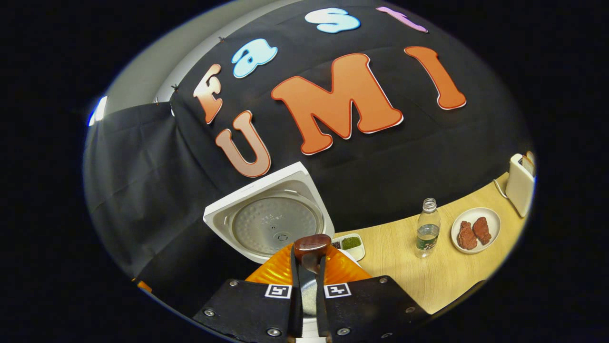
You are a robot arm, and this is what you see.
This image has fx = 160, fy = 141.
Looking through the camera, pixel (281, 288) is about 2.4 inches away.
By my estimate, pixel (356, 66) is 14.6 inches from the camera.
The depth at pixel (280, 100) is 19.8 inches.
In the real scene, pixel (199, 102) and pixel (280, 100) are separated by 20.9 inches, point to point.
The estimated depth of pixel (290, 73) from the camera is 17.5 inches.
The straight-line distance between pixel (182, 120) and pixel (292, 74) is 31.3 inches.
Measured in 3D, the distance from pixel (356, 66) to pixel (281, 288) is 24.0 inches.
Pixel (199, 102) appears at a camera distance of 23.8 inches.
